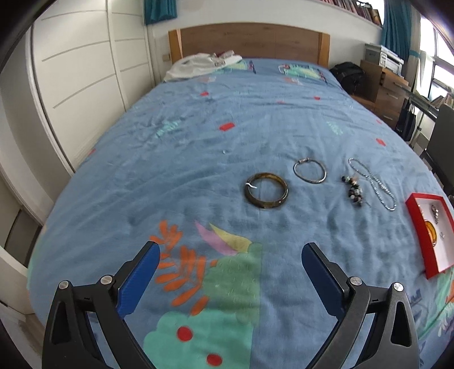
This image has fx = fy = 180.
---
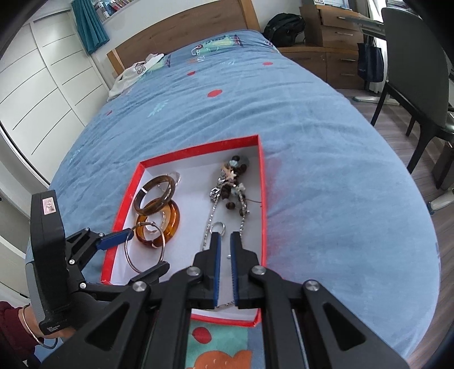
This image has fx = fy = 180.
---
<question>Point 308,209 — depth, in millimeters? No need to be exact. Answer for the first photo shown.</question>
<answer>about 272 mm</answer>
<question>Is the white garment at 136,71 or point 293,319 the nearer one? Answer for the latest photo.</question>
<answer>point 293,319</answer>
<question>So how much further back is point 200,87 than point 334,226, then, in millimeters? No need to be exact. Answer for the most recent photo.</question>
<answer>about 349 mm</answer>
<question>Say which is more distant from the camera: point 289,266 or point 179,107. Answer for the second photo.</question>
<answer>point 179,107</answer>
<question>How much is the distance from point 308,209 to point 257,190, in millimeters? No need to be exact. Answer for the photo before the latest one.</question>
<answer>about 95 mm</answer>
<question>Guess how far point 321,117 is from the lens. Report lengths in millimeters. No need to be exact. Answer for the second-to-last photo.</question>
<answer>about 521 mm</answer>
